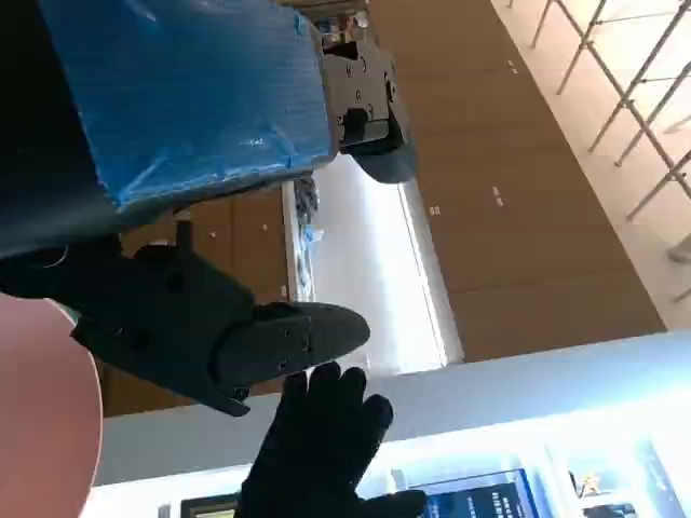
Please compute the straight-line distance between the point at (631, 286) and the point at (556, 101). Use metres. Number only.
1.8
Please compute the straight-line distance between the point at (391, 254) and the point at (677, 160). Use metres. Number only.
1.8
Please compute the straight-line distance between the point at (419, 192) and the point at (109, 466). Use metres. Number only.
1.7
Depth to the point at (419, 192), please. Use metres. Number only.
2.1
